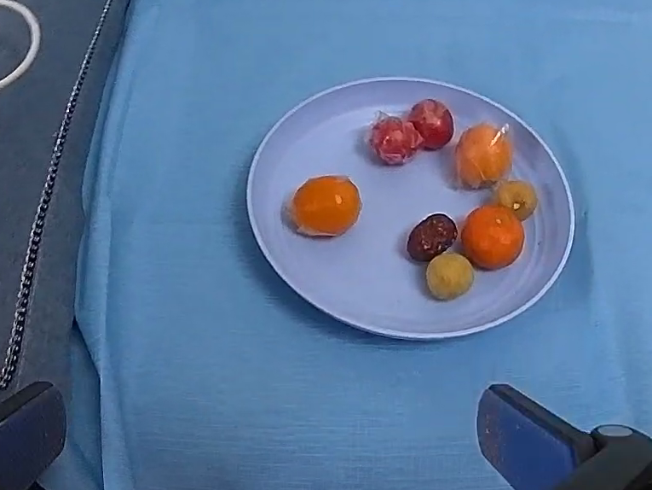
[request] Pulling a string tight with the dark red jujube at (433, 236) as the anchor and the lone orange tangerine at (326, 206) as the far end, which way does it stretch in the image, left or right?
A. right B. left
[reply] B.
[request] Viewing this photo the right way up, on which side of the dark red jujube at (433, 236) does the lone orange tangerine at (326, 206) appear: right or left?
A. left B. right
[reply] A.
